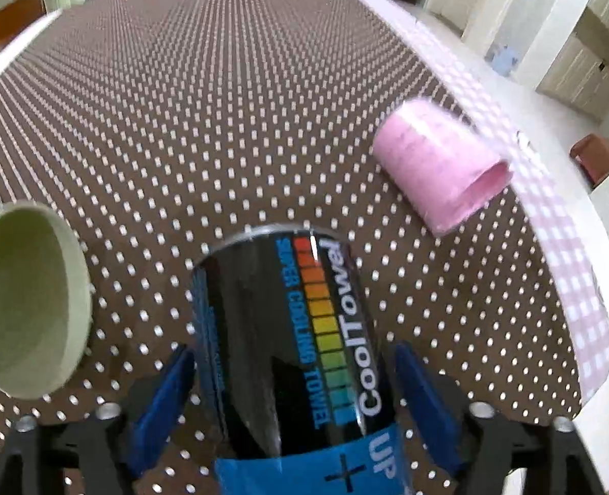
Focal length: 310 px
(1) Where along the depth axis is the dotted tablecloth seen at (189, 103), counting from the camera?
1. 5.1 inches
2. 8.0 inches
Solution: 2
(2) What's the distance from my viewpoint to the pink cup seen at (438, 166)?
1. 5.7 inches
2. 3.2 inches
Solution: 1
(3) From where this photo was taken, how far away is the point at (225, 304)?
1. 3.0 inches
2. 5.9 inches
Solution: 1
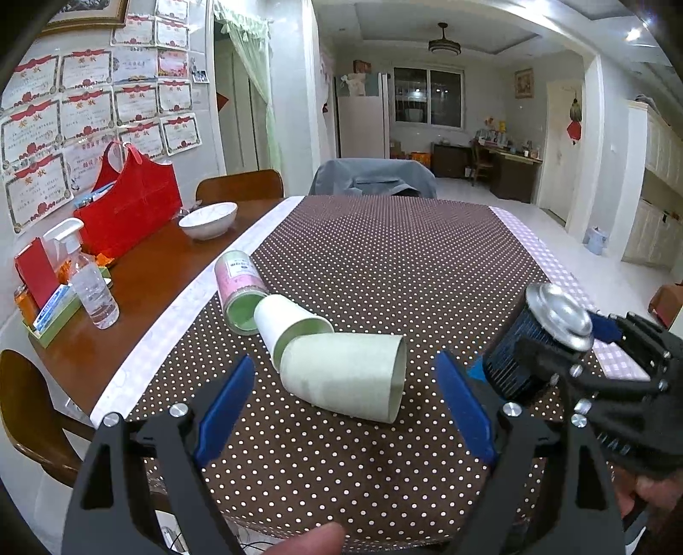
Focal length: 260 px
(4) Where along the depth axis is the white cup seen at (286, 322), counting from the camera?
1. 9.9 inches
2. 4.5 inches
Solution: 1
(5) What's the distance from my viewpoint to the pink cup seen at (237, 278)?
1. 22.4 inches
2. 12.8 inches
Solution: 2
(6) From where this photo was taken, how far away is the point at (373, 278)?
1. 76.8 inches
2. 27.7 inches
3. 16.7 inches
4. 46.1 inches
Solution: 3
